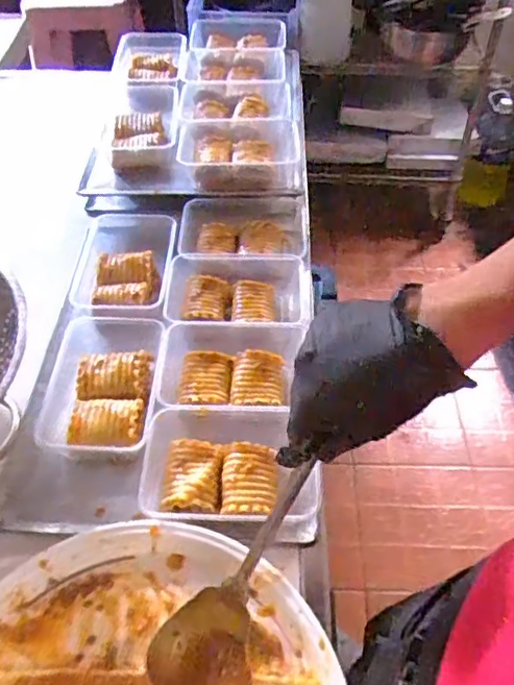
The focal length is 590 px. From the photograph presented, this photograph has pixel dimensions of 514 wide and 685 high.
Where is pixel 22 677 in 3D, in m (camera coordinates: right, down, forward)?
(-0.198, 0.280, 0.525)

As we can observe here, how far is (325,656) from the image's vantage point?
0.519 metres

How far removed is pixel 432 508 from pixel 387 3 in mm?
1347

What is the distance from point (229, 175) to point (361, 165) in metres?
1.267

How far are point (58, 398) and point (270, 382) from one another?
0.244 meters

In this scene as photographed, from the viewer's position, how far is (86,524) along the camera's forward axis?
23.82 inches

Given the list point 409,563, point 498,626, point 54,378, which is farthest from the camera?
point 409,563

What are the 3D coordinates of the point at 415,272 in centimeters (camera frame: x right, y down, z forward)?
(57.8, -25.7, 214.7)

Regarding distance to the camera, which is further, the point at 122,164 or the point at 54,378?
the point at 122,164

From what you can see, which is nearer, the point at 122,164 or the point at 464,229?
the point at 122,164

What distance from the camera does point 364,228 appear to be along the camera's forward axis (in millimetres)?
2072

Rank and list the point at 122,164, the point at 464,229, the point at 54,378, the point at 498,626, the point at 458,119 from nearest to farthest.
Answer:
the point at 498,626
the point at 54,378
the point at 122,164
the point at 458,119
the point at 464,229

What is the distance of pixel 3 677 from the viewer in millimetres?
525

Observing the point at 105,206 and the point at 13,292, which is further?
the point at 105,206

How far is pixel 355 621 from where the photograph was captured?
1363mm

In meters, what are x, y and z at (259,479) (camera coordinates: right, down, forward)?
(0.002, 0.135, 0.604)

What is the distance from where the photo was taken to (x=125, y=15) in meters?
1.709

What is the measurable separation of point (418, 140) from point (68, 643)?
1.718 meters

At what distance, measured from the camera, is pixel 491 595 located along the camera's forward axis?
0.336 meters

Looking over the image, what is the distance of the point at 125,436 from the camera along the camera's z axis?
637mm

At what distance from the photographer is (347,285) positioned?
221.8 centimetres

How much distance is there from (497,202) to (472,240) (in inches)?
9.06

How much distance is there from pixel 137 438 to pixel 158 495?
2.96 inches
